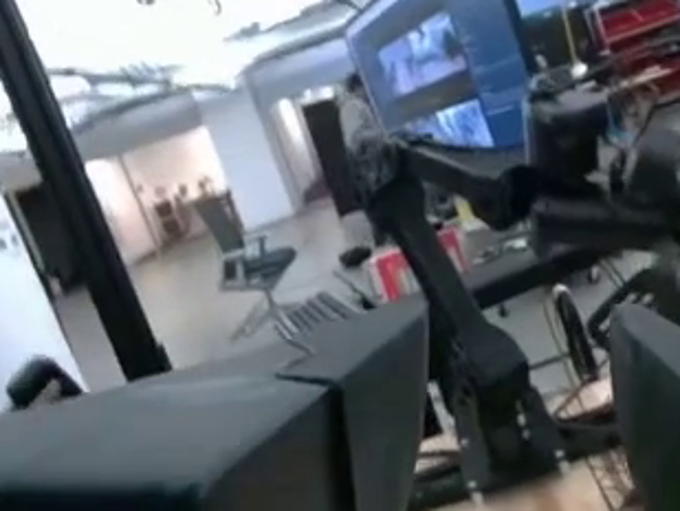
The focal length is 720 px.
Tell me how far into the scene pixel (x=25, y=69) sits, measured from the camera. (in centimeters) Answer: about 79 cm
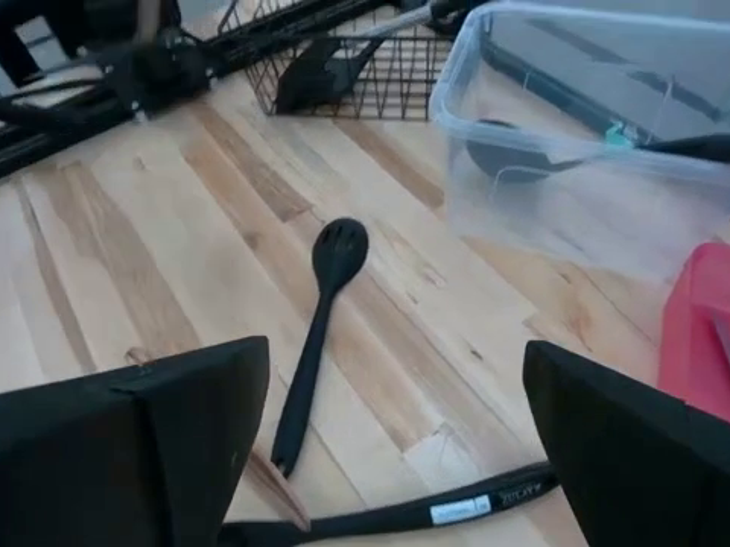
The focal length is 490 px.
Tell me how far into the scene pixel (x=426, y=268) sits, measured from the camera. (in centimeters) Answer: about 48 cm
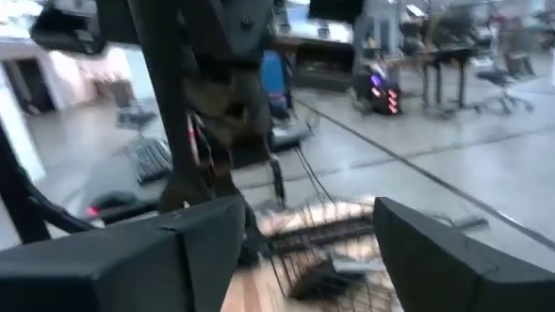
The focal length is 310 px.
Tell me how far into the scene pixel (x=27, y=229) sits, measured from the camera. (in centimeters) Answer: about 57 cm
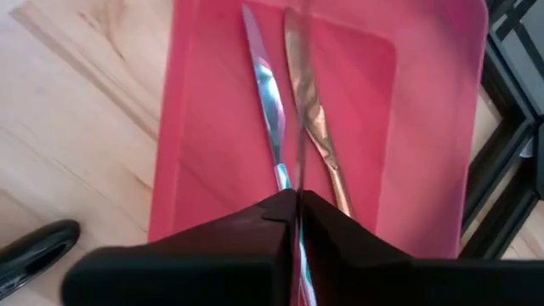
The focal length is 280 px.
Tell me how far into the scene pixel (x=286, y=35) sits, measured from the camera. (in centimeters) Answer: about 20 cm
